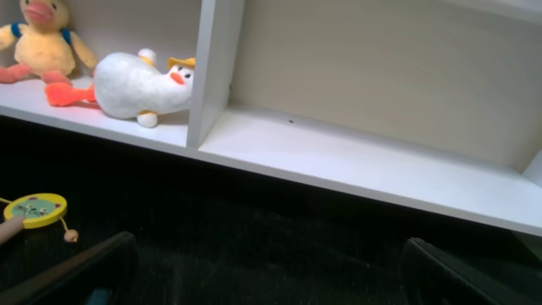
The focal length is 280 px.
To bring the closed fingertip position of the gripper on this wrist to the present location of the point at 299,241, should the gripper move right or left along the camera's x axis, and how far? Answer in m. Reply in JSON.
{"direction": "right", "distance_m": 0.037}

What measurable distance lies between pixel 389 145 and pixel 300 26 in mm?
239

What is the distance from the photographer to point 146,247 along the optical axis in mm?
288

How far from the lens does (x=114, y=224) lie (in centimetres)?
30.5

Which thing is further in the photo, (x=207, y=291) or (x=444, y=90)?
(x=444, y=90)

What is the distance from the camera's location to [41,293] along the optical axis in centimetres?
6.1

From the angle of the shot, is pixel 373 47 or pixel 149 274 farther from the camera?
pixel 373 47

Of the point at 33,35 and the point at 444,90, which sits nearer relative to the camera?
the point at 33,35

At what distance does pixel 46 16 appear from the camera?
0.351m

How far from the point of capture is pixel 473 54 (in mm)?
423

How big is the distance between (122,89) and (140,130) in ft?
0.161

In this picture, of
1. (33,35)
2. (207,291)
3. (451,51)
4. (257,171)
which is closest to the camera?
(207,291)

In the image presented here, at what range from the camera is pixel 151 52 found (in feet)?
1.138

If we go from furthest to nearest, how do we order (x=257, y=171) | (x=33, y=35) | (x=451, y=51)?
(x=451, y=51)
(x=33, y=35)
(x=257, y=171)

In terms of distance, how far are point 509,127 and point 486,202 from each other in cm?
20.3

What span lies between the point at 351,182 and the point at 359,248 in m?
0.096

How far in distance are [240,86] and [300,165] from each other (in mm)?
203

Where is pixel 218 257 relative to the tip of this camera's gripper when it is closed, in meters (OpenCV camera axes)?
(-0.056, 0.079, 0.199)

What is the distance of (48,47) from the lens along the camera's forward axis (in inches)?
14.41

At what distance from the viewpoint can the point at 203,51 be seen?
0.880ft

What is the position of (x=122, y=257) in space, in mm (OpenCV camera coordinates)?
(-47, 33, 88)

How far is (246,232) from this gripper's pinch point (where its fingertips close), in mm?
249

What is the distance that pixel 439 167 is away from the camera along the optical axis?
42.6 centimetres

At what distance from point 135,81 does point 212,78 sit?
3.33 inches

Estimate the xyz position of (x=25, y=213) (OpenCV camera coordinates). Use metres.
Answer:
(-0.245, 0.059, 0.277)

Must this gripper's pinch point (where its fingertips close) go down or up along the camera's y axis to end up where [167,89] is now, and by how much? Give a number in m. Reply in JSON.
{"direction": "up", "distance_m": 0.106}

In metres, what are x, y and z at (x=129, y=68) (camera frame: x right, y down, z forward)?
(-0.155, -0.096, 0.305)
